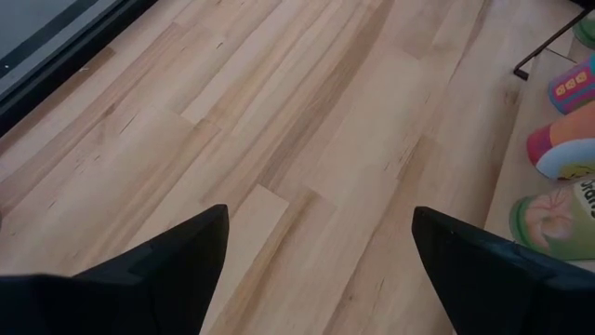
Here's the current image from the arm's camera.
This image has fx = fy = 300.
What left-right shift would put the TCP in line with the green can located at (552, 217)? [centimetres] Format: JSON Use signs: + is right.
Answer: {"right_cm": 21.2}
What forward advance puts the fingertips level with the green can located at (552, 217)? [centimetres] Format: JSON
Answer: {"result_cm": 13.6}
